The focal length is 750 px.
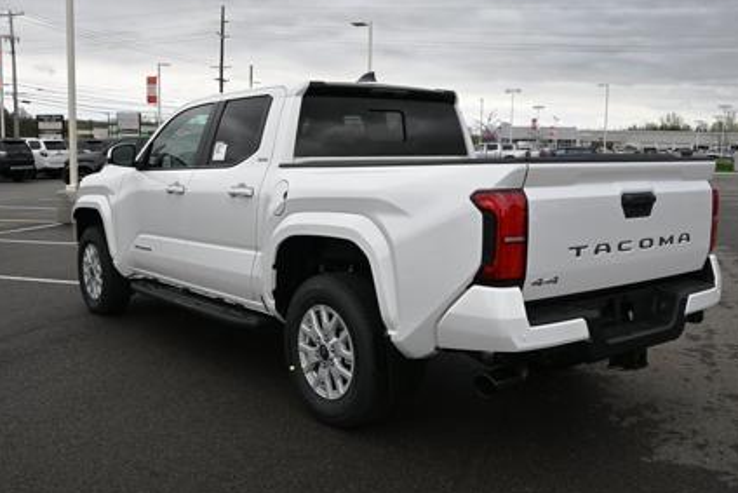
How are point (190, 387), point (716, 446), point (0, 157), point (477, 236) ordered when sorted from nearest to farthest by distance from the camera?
1. point (477, 236)
2. point (716, 446)
3. point (190, 387)
4. point (0, 157)

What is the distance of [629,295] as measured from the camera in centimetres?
385

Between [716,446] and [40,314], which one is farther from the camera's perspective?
[40,314]

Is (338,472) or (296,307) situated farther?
(296,307)

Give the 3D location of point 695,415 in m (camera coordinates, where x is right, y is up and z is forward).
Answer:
(1.92, -0.99, 4.48)

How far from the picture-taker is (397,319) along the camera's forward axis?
358 centimetres

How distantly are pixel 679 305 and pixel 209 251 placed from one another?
9.52ft

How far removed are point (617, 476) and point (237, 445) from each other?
1884mm

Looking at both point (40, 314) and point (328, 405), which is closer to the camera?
point (328, 405)

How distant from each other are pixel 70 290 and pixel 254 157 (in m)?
4.09

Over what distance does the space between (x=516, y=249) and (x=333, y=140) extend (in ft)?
6.20

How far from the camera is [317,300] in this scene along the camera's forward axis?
4.07m

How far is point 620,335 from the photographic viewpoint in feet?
12.1

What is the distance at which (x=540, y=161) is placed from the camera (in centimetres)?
334

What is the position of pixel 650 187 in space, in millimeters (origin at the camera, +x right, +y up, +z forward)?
(1430, 303, 3845)

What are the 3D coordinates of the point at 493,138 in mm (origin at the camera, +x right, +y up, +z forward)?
(12523, 10913, 75566)

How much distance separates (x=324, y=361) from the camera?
412cm

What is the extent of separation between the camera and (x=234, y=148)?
496 cm

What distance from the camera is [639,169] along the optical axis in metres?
3.78

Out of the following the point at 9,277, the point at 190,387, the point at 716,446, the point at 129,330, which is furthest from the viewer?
the point at 9,277

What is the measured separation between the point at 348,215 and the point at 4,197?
1967 cm

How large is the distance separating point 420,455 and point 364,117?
2.22m

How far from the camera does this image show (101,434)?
398cm
